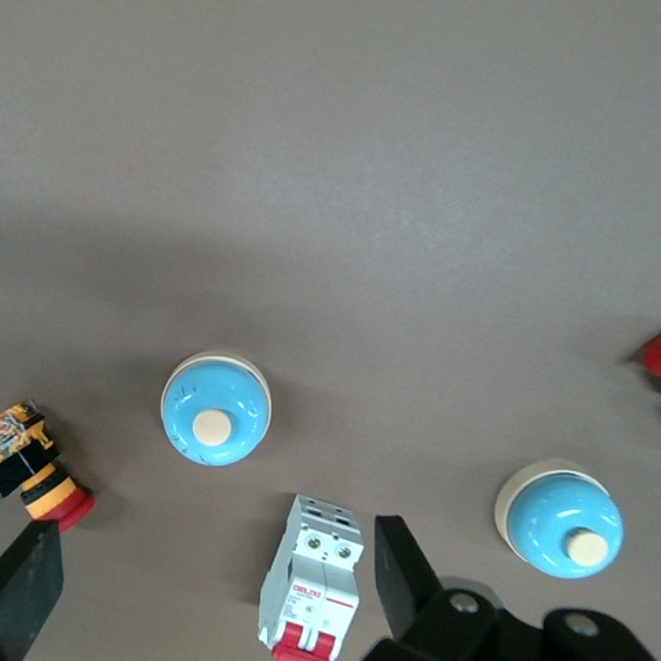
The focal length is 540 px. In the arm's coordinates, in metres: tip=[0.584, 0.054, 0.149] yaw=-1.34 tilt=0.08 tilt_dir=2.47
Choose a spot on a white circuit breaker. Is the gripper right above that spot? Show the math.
White circuit breaker: pixel (309, 605)
Going straight down, the gripper lands at: (243, 408)
Error right in the picture ≈ 0.034 m
Error up in the picture ≈ -0.095 m
Picture right, in the arm's axes = (cos(yaw), sin(yaw)) = (cos(-1.34), sin(-1.34)) = (0.229, -0.973)
Picture up, in the arm's axes = (-sin(yaw), cos(yaw)) = (0.973, 0.229)
Move = error right · picture right + error up · picture up = 0.034 · (0.229, -0.973) + (-0.095) · (0.973, 0.229) = (-0.085, -0.055) m
Target = tip + move = (0.584, 0.054) + (-0.085, -0.055) = (0.499, -0.001) m
Distance to move = √((-0.085)² + (-0.055)²) = 0.101 m
Lined up (within 0.02 m)? 0.101 ≥ 0.02, so no
